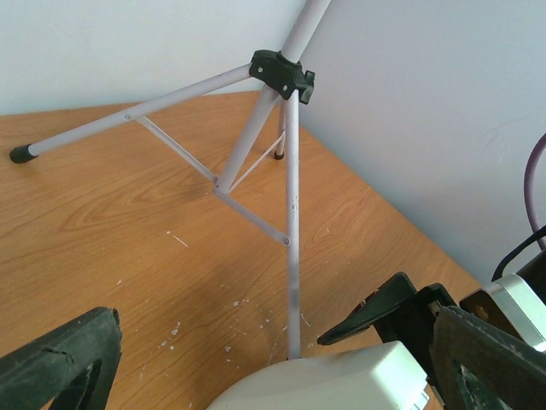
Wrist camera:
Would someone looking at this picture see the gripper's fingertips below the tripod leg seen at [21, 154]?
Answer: Yes.
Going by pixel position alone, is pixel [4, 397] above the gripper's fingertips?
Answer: No.
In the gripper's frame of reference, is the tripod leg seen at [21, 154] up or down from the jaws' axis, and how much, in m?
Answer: Down by 0.034 meters.
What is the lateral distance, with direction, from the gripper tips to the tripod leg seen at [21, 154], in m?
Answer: Left by 0.293 meters.
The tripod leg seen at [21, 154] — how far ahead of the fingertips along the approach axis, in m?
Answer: Roughly 0.297 meters.
